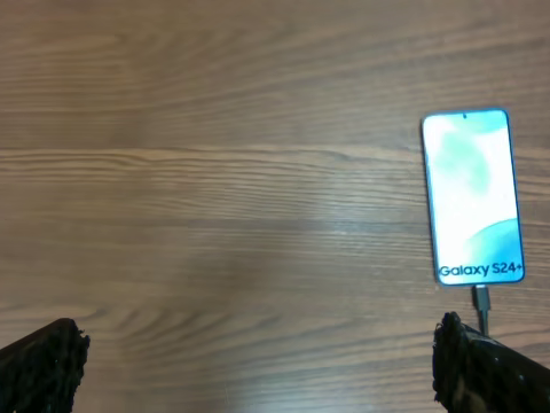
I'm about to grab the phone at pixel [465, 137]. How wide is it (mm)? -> 76
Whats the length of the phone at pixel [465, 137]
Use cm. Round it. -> 16
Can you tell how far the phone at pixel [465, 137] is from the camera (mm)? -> 339
